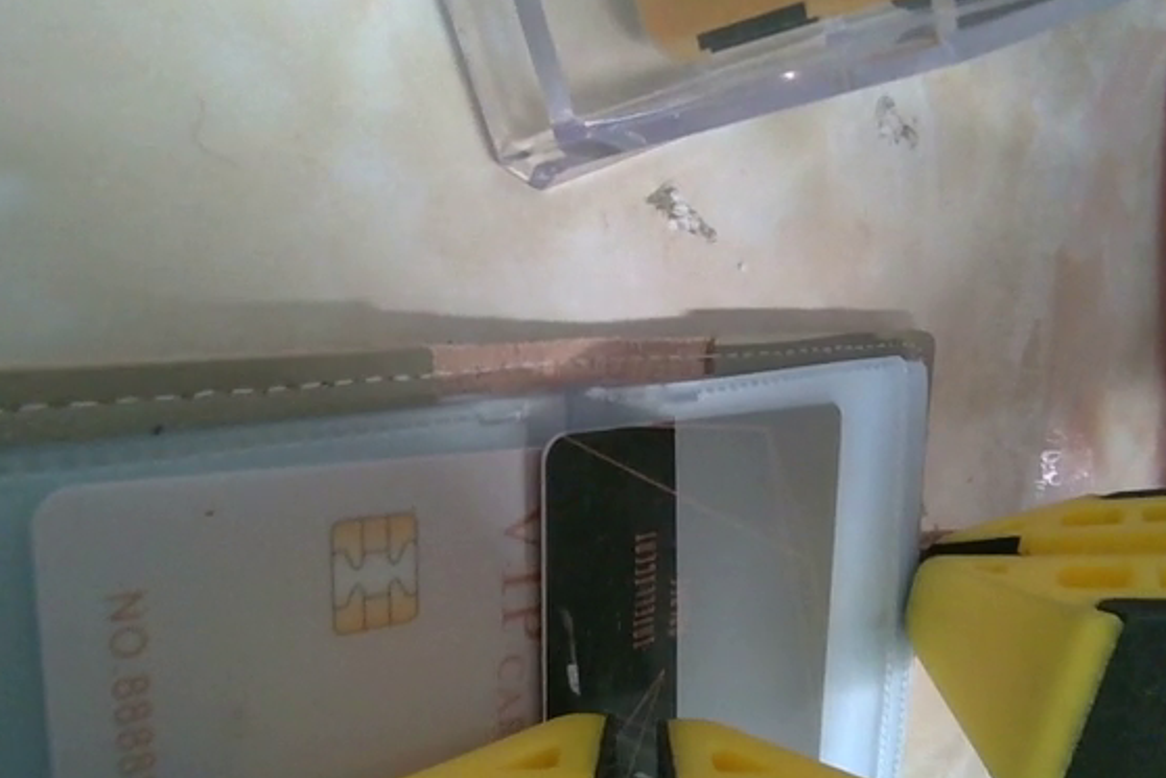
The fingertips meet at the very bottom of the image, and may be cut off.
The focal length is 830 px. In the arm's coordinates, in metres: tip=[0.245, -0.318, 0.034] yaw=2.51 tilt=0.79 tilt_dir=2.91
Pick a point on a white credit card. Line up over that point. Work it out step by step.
White credit card: at (272, 643)
Where the gripper would land: (575, 720)
Offset right in the image ≈ -0.034 m
Offset up in the image ≈ 0.020 m
Image right, in the arm's axes = (cos(yaw), sin(yaw)) = (cos(2.51), sin(2.51)) = (-0.807, 0.590)
Image up, in the arm's axes = (-sin(yaw), cos(yaw)) = (-0.590, -0.807)
Move = offset right × image right + offset up × image up = -0.034 × (-0.807, 0.590) + 0.020 × (-0.590, -0.807) = (0.016, -0.036) m
Goal = tip + move = (0.245, -0.318) + (0.016, -0.036) = (0.261, -0.354) m
Distance to move = √(0.016² + (-0.036)²) = 0.039 m
Already lined up (within 0.02 m)? 0.039 ≥ 0.02, so no
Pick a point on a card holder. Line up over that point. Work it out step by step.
Card holder: at (76, 459)
Where the gripper would land: (575, 720)
Offset right in the image ≈ -0.048 m
Offset up in the image ≈ 0.038 m
Image right, in the arm's axes = (cos(yaw), sin(yaw)) = (cos(2.51), sin(2.51)) = (-0.807, 0.590)
Image up, in the arm's axes = (-sin(yaw), cos(yaw)) = (-0.590, -0.807)
Move = offset right × image right + offset up × image up = -0.048 × (-0.807, 0.590) + 0.038 × (-0.590, -0.807) = (0.016, -0.059) m
Goal = tip + move = (0.245, -0.318) + (0.016, -0.059) = (0.261, -0.377) m
Distance to move = √(0.016² + (-0.059)²) = 0.061 m
Already lined up (within 0.02 m)? 0.061 ≥ 0.02, so no
